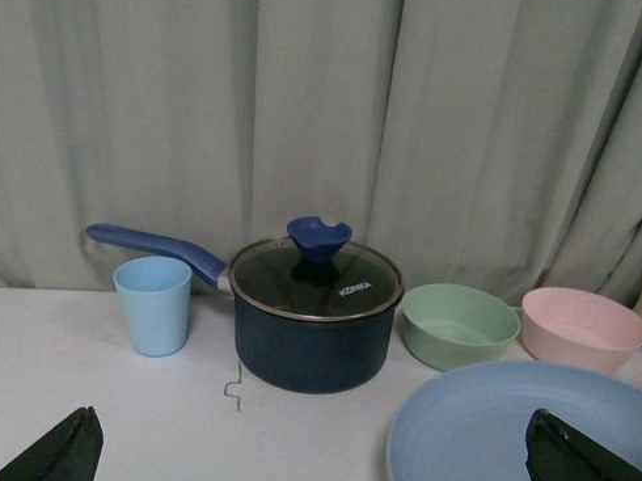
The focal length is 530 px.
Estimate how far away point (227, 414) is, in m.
0.470
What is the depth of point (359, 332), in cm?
46.1
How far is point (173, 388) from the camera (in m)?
0.501
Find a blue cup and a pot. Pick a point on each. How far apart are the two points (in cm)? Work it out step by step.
Blue cup: pixel (157, 321), depth ≈ 51.0 cm
Pot: pixel (315, 275), depth ≈ 50.2 cm
Difference across the image ≈ 15.8 cm
Depth difference = 51.0 − 50.2 = 0.8 cm
Straight-line distance = √(difference across the image² + depth difference²) = √(15.8² + 0.8²) = 15.8 cm
